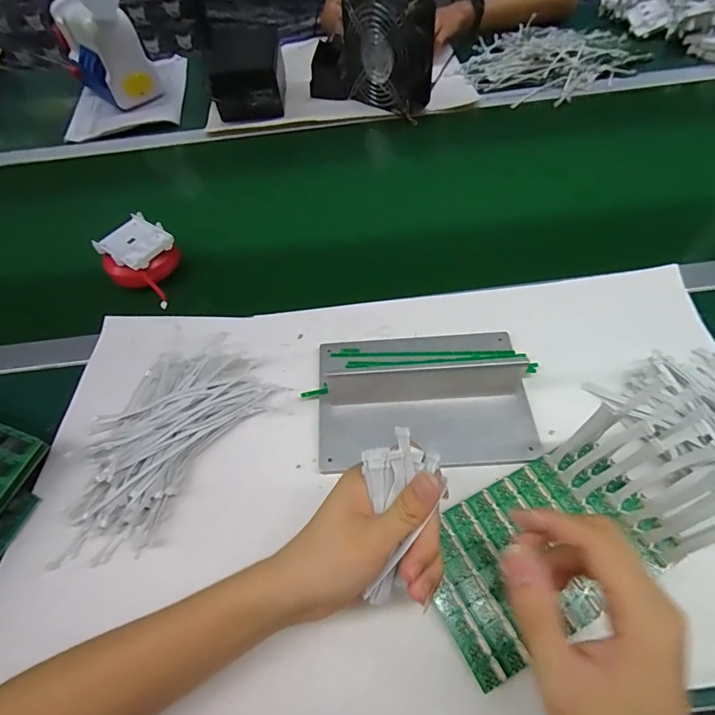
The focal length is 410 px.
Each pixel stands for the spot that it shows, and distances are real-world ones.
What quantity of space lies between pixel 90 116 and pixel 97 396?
2.170 ft

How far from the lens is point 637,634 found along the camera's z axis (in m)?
0.196

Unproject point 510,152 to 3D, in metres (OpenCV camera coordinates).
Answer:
(0.283, -0.378, 0.782)

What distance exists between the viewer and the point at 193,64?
2.915 ft

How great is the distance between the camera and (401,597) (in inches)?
12.82

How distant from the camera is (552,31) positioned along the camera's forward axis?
815 millimetres

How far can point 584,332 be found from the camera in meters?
0.454

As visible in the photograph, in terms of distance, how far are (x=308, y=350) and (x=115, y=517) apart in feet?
0.769

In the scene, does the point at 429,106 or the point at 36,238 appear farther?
the point at 36,238

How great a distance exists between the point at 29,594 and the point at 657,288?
2.185 ft

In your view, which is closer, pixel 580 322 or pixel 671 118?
pixel 580 322

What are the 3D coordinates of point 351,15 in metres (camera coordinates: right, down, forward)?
(-0.010, -0.547, 0.677)

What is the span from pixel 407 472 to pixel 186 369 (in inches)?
10.61

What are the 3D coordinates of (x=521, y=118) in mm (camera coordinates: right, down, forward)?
(288, -421, 747)

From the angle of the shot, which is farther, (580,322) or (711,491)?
(580,322)

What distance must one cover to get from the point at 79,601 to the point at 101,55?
86.1cm

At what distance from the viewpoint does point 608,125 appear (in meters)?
0.885

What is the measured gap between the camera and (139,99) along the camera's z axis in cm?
78.3

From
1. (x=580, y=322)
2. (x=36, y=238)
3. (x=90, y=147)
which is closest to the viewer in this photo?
(x=580, y=322)

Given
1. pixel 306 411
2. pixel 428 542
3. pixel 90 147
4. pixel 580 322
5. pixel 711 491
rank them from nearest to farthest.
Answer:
1. pixel 428 542
2. pixel 711 491
3. pixel 306 411
4. pixel 580 322
5. pixel 90 147

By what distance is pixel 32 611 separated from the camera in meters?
0.320

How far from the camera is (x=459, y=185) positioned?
32.27 inches

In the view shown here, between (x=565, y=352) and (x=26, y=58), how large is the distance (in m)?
2.611
